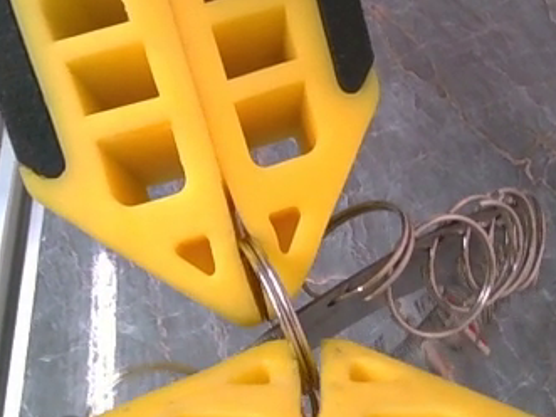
<question>Who is nearer to the camera, the point at (279, 217) or the point at (390, 416)?</question>
<answer>the point at (390, 416)</answer>
<question>I'm wondering how far the point at (526, 81) is from the point at (44, 214). Report lengths in millimetres.</question>
<answer>about 259 millimeters</answer>
<question>Where along the depth axis is the point at (272, 369), counting from the camera? Report lengths in millimetres.</question>
<answer>about 84 millimeters</answer>
<question>depth from camera for the point at (44, 214)
Report lengths in millimetres.</question>
<answer>about 338 millimeters</answer>
<question>In three-dimensional space, how far apart are the point at (279, 217) and the point at (165, 91)? Report lengths in millimetres.</question>
<answer>about 25 millimeters</answer>
<question>Give me the range from the camera to the point at (526, 81). Report lengths in millimetres.</question>
<answer>about 339 millimeters</answer>
